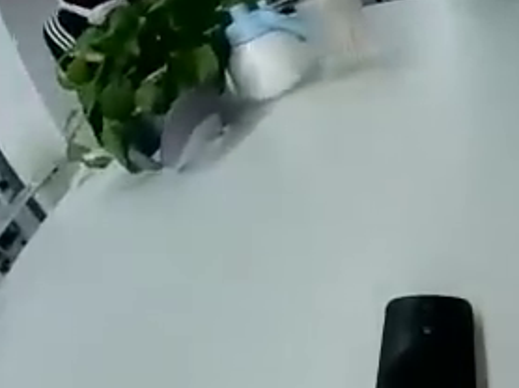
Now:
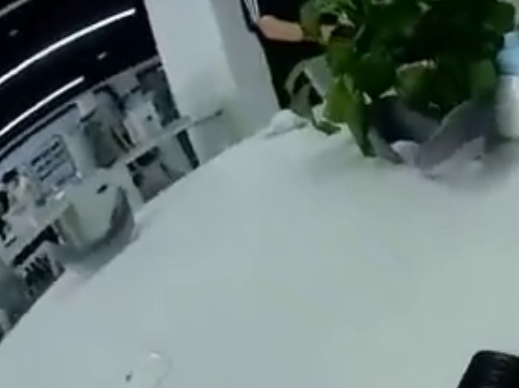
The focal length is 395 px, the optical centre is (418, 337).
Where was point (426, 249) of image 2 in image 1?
[158, 242]
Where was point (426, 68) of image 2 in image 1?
[159, 74]
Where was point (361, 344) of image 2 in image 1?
[108, 348]
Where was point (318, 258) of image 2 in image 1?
[90, 286]
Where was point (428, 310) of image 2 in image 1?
[150, 298]
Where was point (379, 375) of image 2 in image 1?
[117, 370]
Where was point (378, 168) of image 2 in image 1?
[142, 181]
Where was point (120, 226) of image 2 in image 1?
out of view
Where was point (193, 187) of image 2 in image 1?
[25, 259]
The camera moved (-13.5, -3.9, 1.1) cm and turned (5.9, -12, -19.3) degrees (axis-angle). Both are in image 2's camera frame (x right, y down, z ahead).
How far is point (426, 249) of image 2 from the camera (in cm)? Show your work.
Same point in image 1: (158, 242)
Lens distortion: too large to triangulate
Estimated depth ≈ 31.8 cm
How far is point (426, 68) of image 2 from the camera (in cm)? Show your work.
Same point in image 1: (159, 74)
Lens distortion: too large to triangulate
Estimated depth ≈ 39.5 cm
